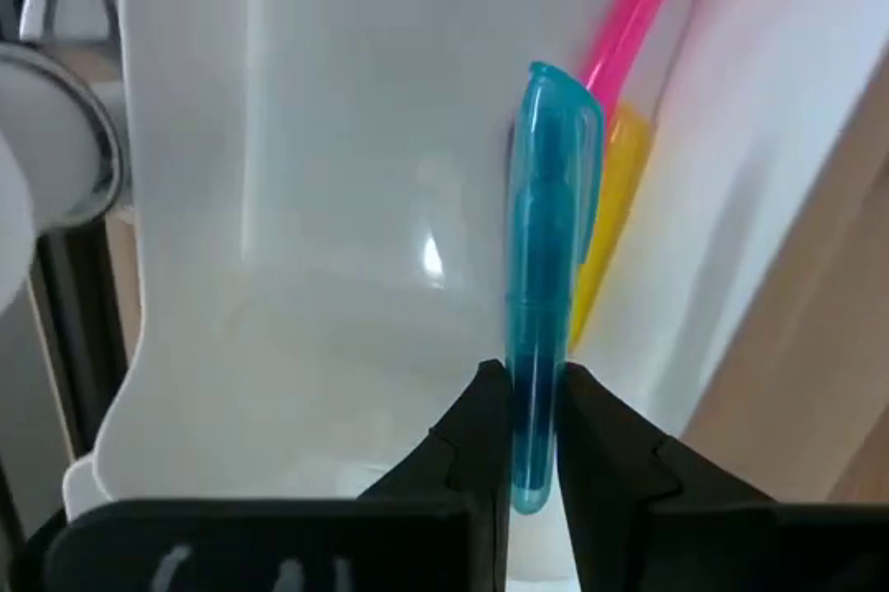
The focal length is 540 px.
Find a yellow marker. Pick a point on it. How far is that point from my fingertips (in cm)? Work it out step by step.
Where the fingertips would meet: pixel (542, 394), depth ≈ 11.0 cm
Yellow marker: pixel (629, 139), depth ≈ 16.8 cm
Forward = object depth − fingertip depth = 16.8 − 11.0 = 5.8 cm
Right of the fingertips ≈ 3.3 cm
Down from the fingertips ≈ -7.0 cm
Total distance = √(forward² + right² + down²) = √(5.8² + 3.3² + (-7.0)²) = 9.7 cm
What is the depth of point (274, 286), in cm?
21.4
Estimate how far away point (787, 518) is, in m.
0.038
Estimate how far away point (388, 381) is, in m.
0.224
